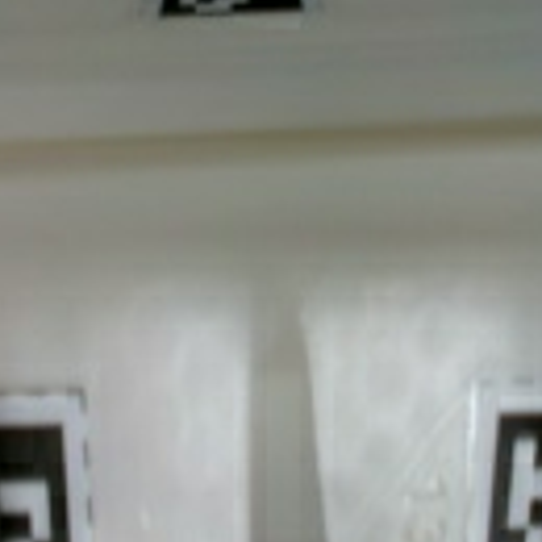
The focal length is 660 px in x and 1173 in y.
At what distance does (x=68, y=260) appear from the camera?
0.249 ft

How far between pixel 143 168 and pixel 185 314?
0.011 meters

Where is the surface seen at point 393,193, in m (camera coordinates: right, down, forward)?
(0.014, -0.005, 0.076)

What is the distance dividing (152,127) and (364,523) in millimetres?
39

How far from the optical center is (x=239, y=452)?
83mm

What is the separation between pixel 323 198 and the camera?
75 mm

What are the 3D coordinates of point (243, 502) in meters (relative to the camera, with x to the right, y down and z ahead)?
(-0.003, 0.016, 0.085)

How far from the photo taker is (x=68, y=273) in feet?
0.250

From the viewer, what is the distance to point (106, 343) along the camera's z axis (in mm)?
79

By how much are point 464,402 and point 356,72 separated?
0.026 metres

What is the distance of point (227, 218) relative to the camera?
76 millimetres

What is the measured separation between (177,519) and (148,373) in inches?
0.49

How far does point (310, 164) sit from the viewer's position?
75 millimetres

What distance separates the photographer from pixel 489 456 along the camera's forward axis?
85mm

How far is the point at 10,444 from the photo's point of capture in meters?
0.078

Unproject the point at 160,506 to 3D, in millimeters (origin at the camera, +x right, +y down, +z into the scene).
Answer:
(-14, 17, 85)

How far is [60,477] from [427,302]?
0.150ft
